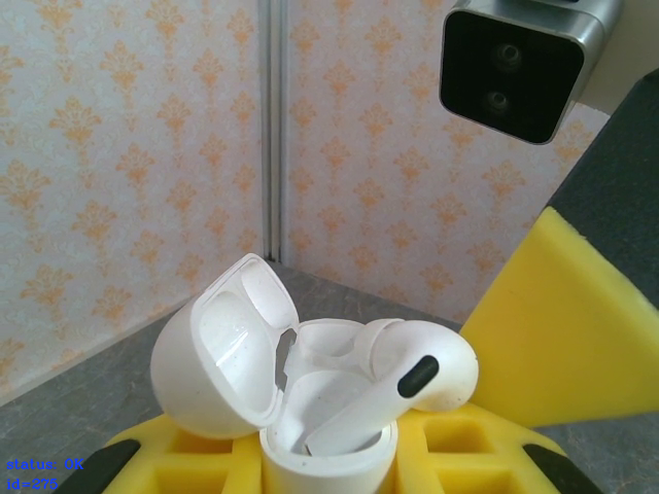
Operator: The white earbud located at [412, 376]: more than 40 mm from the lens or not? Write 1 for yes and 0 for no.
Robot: 1
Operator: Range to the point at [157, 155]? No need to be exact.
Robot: 578 mm
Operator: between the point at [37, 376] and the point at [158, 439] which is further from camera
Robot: the point at [37, 376]
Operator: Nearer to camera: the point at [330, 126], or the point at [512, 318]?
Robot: the point at [512, 318]
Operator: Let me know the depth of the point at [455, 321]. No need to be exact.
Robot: 699 mm
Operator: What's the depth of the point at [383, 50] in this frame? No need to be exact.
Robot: 616 mm
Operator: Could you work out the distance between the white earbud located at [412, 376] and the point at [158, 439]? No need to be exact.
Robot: 41 mm
